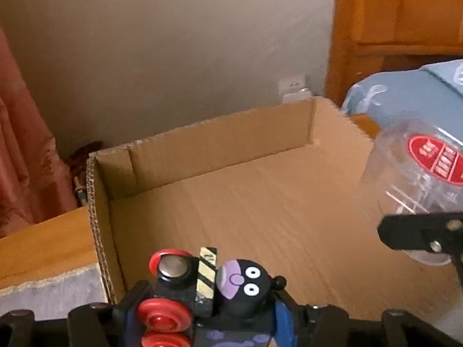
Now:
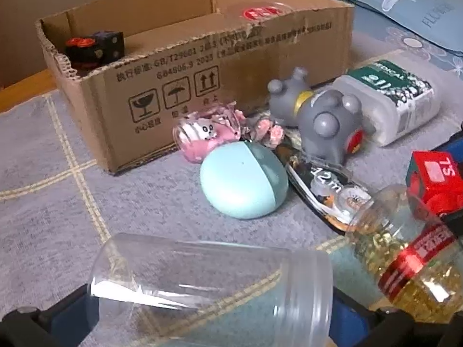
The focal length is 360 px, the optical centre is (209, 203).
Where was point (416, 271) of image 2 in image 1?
out of view
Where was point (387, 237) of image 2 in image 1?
out of view
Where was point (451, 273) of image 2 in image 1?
out of view
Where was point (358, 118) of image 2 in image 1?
out of view
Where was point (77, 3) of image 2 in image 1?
[146, 42]
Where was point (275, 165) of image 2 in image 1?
out of view
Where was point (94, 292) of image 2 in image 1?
out of view
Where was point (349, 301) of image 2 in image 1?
on the gripper
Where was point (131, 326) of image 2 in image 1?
out of view
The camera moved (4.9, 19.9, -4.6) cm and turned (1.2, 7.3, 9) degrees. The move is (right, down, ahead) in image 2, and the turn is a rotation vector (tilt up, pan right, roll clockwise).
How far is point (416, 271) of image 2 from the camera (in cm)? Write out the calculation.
Same point in image 1: out of view, so can't triangulate
Depth by eye ≈ 13.7 cm
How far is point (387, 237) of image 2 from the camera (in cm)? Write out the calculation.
Same point in image 1: out of view, so can't triangulate
Depth by eye ≈ 15.4 cm
